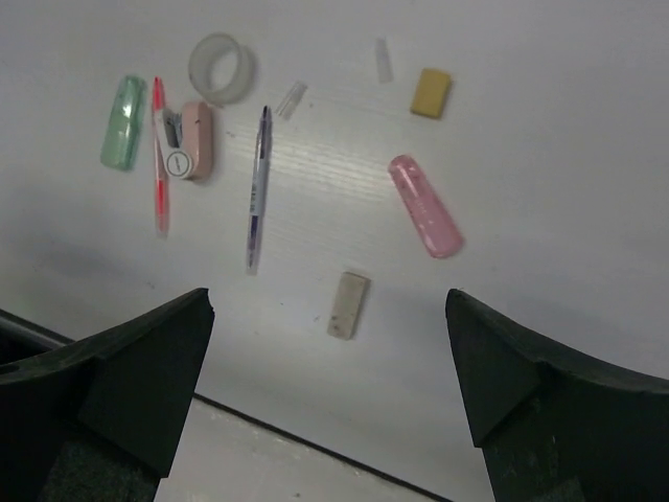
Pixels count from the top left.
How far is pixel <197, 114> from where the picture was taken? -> 33.9 centimetres
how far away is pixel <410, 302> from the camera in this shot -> 33.4 centimetres
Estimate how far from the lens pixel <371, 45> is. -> 32.7 centimetres
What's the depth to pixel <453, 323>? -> 14.0 centimetres
